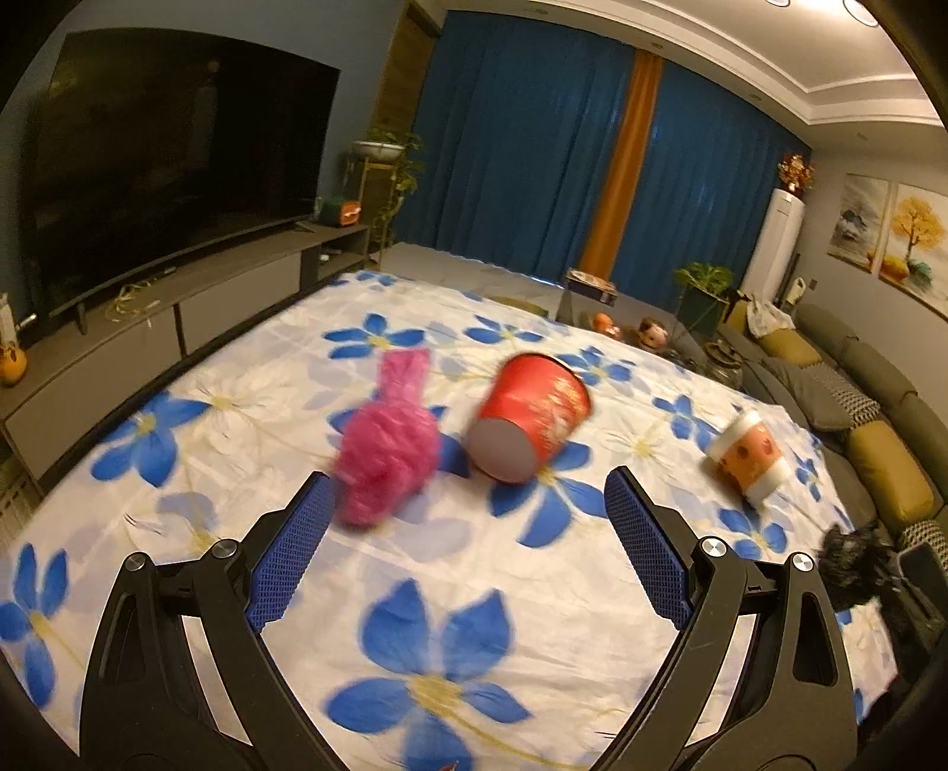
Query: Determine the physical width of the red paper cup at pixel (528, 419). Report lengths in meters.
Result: around 0.061m
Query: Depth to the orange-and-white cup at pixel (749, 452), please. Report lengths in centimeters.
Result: around 25.2cm
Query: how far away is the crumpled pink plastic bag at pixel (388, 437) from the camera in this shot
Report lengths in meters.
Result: around 0.178m
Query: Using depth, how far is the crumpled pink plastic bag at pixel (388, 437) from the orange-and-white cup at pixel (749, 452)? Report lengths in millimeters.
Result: around 307mm
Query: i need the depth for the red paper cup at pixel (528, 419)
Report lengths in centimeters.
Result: around 21.6cm
